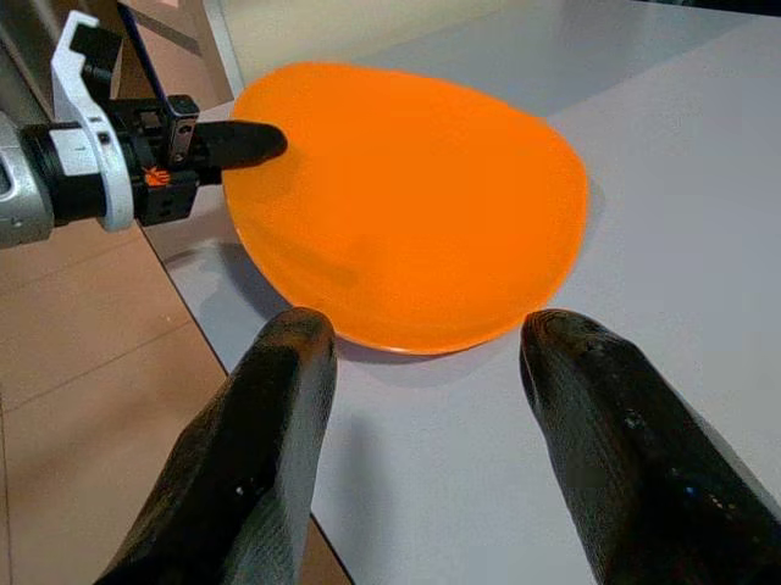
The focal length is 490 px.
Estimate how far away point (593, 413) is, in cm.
6.9
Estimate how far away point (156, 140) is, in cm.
23.5
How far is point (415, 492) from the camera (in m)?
0.191
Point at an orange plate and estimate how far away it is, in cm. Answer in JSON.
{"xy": [419, 213], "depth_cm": 29.1}
